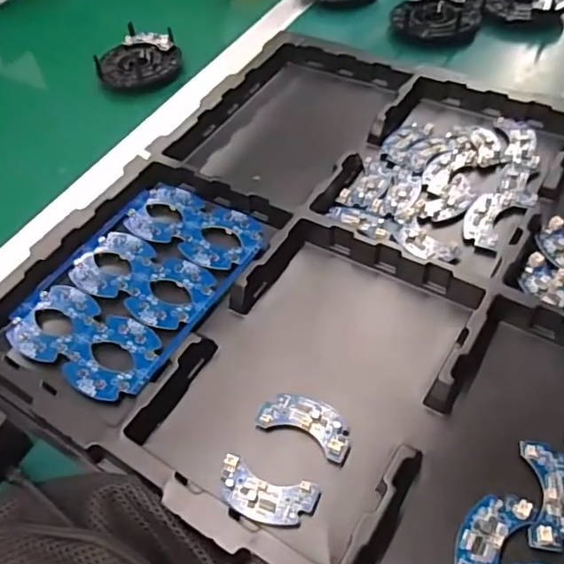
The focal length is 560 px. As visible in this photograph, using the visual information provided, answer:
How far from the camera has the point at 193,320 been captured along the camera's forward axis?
43.7 cm

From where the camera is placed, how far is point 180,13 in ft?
3.45

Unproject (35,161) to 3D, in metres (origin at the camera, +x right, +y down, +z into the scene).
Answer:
(-0.446, -0.214, 1.016)

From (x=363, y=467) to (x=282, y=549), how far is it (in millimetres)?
76

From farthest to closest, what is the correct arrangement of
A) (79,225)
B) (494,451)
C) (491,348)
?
(79,225) → (491,348) → (494,451)

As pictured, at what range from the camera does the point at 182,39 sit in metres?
1.07

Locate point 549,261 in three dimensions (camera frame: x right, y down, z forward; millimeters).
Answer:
(210, -15, 450)

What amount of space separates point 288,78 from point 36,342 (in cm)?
40.4

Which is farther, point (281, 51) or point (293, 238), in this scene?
point (281, 51)

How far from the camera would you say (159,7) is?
1.03 meters

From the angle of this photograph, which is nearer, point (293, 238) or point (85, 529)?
point (85, 529)

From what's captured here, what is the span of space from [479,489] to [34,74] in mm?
938

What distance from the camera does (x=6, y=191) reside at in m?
1.00

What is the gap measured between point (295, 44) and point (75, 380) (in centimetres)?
45.5

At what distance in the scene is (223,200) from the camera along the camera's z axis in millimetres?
524

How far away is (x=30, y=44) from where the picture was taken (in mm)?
930

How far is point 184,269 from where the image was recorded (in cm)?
47.2

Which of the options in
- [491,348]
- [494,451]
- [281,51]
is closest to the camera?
[494,451]

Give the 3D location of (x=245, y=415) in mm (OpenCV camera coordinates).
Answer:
(-26, 95, 392)

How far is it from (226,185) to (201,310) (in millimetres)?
129

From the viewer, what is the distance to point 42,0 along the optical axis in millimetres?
913

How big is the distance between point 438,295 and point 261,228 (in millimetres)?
164

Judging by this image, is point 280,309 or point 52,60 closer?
point 280,309
